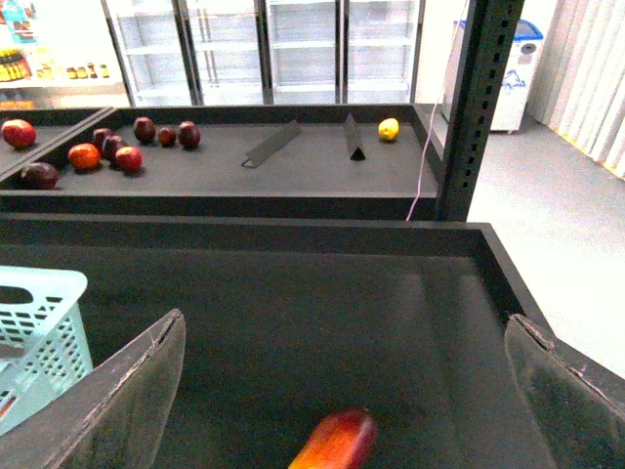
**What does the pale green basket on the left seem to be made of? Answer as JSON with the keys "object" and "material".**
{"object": "pale green basket", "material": "plastic"}

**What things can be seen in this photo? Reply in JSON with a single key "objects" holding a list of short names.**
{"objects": ["red and yellow fruit", "dark red round fruits", "orange-red round fruits", "yellow fruit", "pale green basket", "black shelves", "dark divider strips", "white wire racks", "thin hanging cord", "gripper fingers"]}

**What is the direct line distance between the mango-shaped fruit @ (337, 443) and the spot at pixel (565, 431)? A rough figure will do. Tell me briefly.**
The estimated distance from the spot at pixel (565, 431) to the mango-shaped fruit @ (337, 443) is 40 cm.

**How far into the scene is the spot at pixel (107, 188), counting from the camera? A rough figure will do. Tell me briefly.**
The spot at pixel (107, 188) lies at roughly 107 cm from the camera.

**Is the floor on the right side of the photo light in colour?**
Yes, the floor on the right is a pale, light colour.

